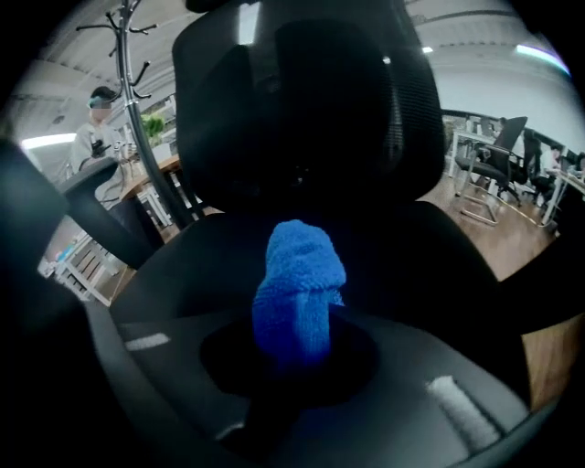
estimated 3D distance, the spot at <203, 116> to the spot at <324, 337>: 0.298 m
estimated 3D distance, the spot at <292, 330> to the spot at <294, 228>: 0.062 m
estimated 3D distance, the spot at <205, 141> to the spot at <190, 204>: 1.191 m
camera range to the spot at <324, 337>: 0.067 m
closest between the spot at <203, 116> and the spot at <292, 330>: the spot at <292, 330>
